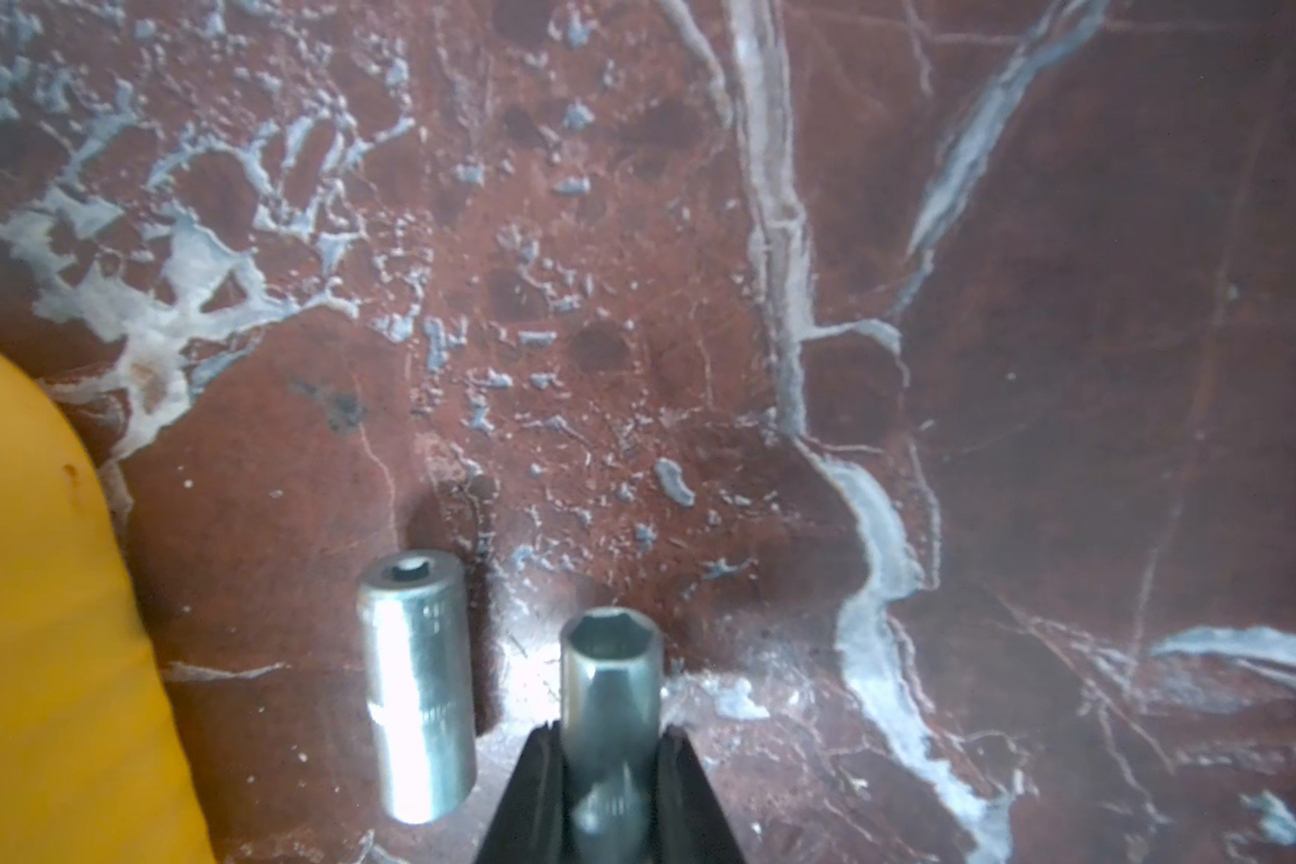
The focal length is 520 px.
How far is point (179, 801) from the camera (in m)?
0.122
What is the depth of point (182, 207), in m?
0.101
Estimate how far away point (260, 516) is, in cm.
11.4
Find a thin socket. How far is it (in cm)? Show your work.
Location: (412, 587)
Edge pixels: (367, 690), (471, 682)
Apparent span = sqrt((471 - 367)^2 + (690 - 682)^2) = 104 px
True span ≈ 1.9 cm
Depth = focal length * true span / apparent span = 520 * 1.9 / 104 = 9.5 cm
